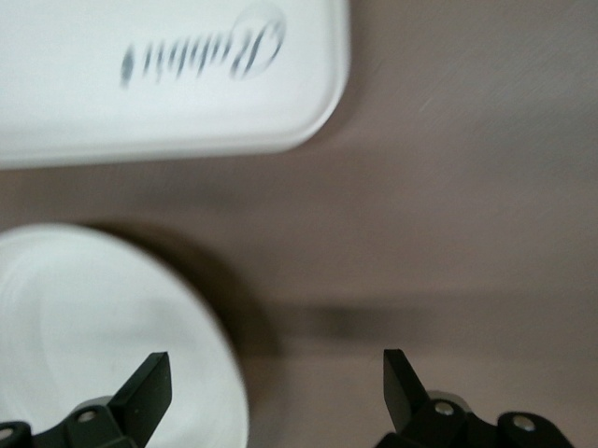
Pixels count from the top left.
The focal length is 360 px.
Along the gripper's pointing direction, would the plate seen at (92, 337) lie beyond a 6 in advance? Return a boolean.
False
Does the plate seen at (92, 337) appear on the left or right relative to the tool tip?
Left.
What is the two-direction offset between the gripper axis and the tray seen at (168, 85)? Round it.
Left: 2 in, then up: 5 in.
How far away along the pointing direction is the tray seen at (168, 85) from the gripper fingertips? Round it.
1 in.
